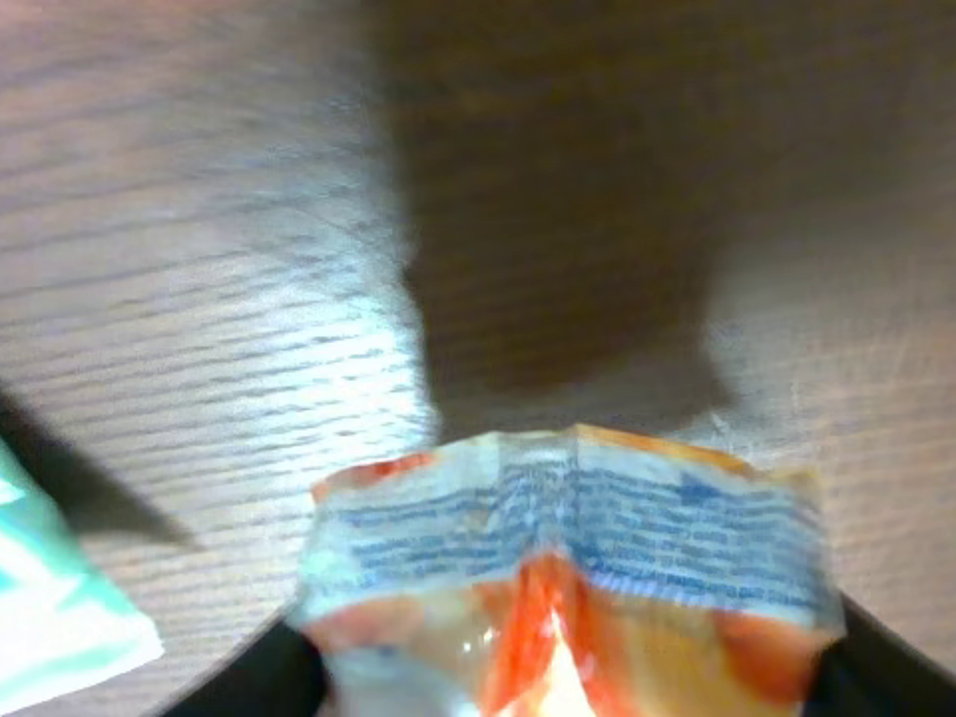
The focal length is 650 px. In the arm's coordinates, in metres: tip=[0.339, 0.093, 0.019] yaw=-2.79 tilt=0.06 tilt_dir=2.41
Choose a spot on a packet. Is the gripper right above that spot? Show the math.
Packet: pixel (576, 570)
Where the gripper would land: (541, 460)
Error right in the image ≈ 0.002 m
Error up in the image ≈ 0.026 m (measured in the arm's xy plane; from this camera angle, the point appears below the landing spot)
Image right, in the arm's axes = (cos(yaw), sin(yaw)) = (cos(-2.79), sin(-2.79)) = (-0.939, -0.344)
Image up, in the arm's axes = (-sin(yaw), cos(yaw)) = (0.344, -0.939)
Move = error right × image right + error up × image up = 0.002 × (-0.939, -0.344) + 0.026 × (0.344, -0.939) = (0.007, -0.025) m
Target = tip + move = (0.339, 0.093) + (0.007, -0.025) = (0.346, 0.068) m
Distance to move = √(0.007² + (-0.025)²) = 0.026 m
Lined up (within 0.02 m)? 0.026 ≥ 0.02, so no
